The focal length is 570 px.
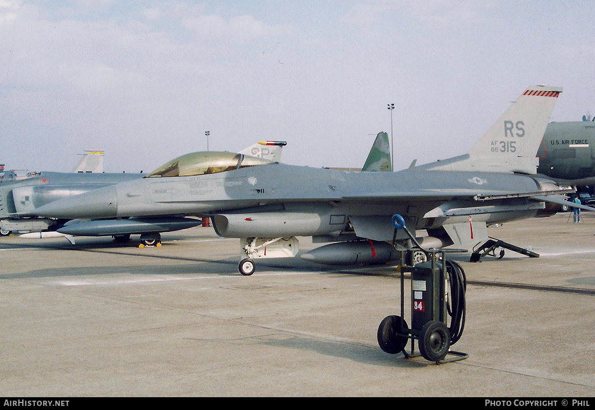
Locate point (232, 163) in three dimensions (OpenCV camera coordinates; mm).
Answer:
(-1413, -900, 12383)

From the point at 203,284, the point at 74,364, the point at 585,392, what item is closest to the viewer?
the point at 585,392

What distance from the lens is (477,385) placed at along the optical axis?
4.71 m

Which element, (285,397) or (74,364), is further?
(74,364)

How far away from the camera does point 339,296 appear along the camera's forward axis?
964cm

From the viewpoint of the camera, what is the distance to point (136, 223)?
68.6ft

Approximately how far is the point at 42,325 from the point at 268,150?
12.6 m

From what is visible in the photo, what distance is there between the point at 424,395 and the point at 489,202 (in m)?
9.78

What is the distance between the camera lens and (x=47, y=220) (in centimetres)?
2264

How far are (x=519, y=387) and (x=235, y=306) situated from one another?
5076 mm

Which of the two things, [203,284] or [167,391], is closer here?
[167,391]

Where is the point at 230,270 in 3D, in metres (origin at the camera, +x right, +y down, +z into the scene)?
(-1.62, 1.58, 13.66)

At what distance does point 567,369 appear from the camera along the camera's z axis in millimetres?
5090

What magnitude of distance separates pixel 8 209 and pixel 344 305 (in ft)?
61.2

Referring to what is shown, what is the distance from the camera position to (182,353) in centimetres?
600

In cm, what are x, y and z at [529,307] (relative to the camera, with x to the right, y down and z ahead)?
(335, 148, 822)

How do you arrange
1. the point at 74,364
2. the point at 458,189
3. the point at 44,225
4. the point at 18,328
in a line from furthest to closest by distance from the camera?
the point at 44,225
the point at 458,189
the point at 18,328
the point at 74,364

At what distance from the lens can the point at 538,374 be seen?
4977mm

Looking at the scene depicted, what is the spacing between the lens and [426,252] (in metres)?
5.65

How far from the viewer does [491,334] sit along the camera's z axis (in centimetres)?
661

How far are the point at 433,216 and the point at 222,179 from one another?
4.78 m

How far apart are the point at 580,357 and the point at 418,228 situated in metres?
8.39

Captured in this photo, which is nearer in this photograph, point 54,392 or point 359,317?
point 54,392
